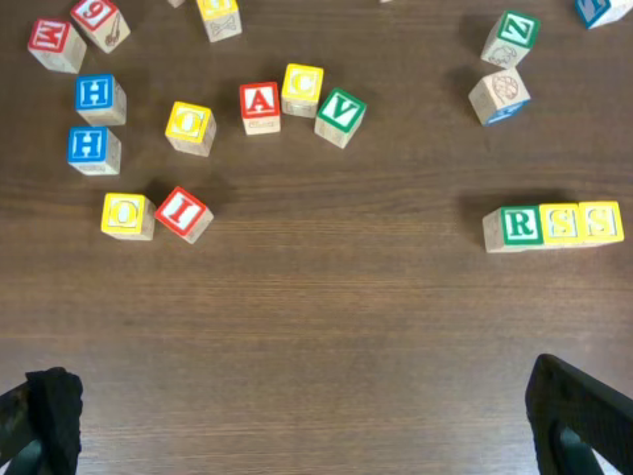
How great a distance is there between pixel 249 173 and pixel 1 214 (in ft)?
0.692

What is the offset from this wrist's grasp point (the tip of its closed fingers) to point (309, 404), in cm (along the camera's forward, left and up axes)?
(23.3, -0.1, -9.4)

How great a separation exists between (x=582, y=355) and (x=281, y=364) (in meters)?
0.236

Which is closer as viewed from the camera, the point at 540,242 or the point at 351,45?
the point at 540,242

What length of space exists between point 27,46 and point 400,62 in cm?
33.9

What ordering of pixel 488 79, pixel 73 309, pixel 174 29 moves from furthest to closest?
pixel 174 29
pixel 488 79
pixel 73 309

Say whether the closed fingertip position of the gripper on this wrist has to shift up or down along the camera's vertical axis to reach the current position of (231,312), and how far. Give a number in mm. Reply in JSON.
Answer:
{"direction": "down", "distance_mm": 25}

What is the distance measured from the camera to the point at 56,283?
333 millimetres

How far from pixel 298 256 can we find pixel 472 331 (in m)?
0.150

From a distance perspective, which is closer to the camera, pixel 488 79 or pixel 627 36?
pixel 488 79

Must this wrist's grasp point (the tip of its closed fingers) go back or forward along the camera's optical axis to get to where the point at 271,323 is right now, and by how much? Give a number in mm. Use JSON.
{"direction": "forward", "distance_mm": 243}

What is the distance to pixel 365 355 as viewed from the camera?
0.337 m

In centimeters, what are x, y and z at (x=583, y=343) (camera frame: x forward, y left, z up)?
(34.8, -21.0, -8.4)

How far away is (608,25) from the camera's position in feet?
1.327

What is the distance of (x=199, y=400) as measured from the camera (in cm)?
32.3

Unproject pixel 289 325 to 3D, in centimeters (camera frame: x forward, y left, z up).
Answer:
(33.8, 2.2, -6.9)

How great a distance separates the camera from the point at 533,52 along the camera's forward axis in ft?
1.300

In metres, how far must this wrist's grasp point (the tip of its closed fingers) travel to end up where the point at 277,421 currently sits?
0.254

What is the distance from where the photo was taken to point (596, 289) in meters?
0.357

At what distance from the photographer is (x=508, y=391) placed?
0.338 meters

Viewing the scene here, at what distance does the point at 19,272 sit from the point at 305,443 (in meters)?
0.267

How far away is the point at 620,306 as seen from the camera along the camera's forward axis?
14.00 inches

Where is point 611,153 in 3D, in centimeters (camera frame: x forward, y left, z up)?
(38.1, -25.2, 7.2)

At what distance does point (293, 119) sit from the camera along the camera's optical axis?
37.2 cm

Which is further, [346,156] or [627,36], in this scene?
[627,36]

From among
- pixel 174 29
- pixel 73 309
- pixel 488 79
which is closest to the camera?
pixel 73 309

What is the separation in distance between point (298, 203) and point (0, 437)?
302 mm
